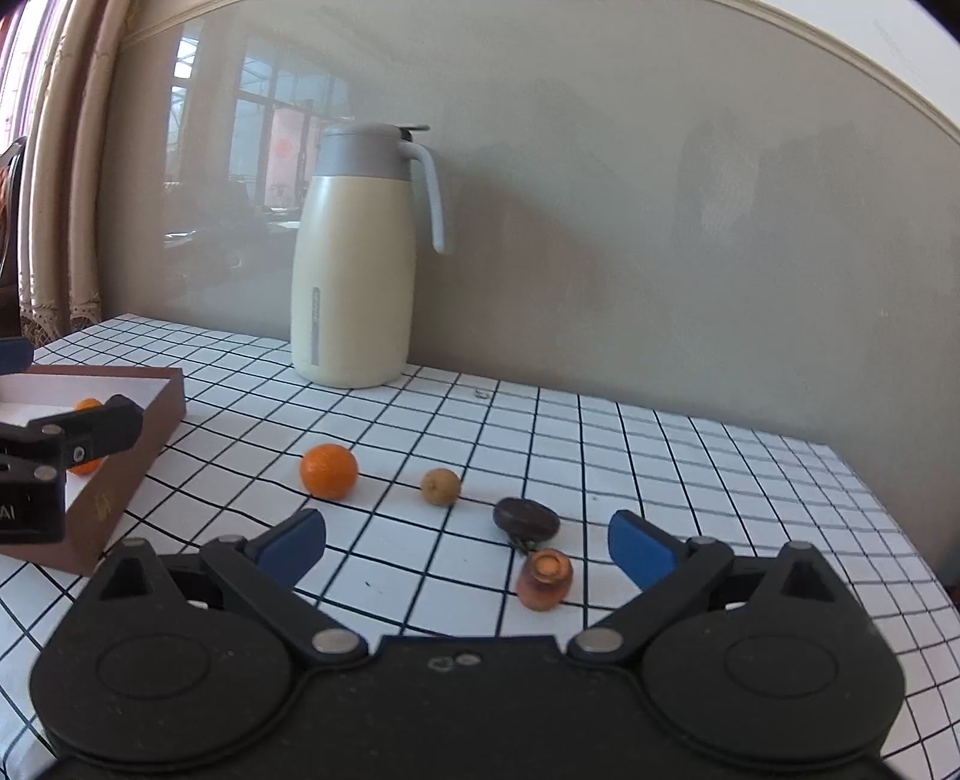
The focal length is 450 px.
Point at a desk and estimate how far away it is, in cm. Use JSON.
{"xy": [689, 455], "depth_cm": 42.1}
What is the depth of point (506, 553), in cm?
27.4
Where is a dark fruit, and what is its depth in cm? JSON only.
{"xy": [527, 517], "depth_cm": 27.2}
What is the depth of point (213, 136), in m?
0.502
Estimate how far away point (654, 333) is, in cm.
50.4
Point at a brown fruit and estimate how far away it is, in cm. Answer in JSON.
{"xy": [441, 486], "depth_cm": 29.8}
